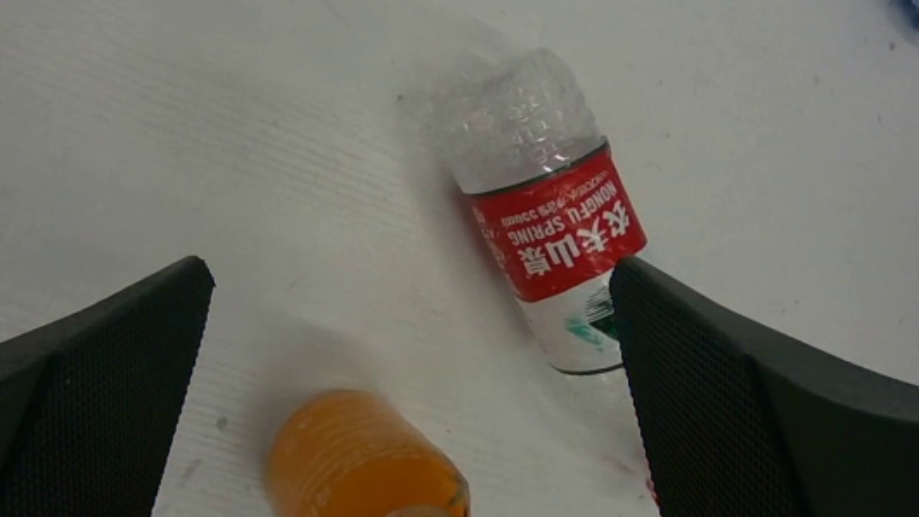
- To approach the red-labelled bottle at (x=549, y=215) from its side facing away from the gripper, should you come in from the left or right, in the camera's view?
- right
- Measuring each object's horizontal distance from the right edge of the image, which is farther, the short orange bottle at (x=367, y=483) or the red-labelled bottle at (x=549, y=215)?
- the short orange bottle
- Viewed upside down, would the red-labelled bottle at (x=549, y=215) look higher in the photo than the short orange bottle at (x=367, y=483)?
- no
